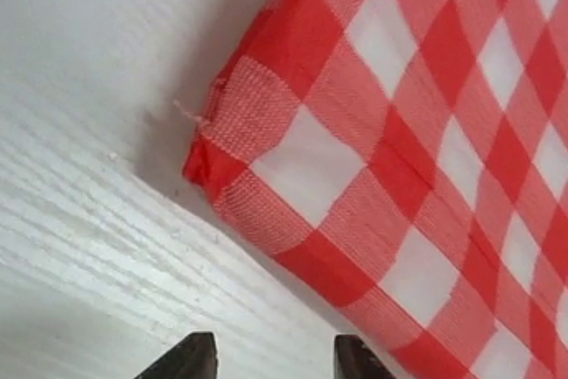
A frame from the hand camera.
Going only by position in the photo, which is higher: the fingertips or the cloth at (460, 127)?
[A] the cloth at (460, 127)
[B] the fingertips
A
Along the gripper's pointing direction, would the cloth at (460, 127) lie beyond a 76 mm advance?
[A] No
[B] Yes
B
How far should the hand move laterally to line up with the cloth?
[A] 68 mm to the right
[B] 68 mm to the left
A
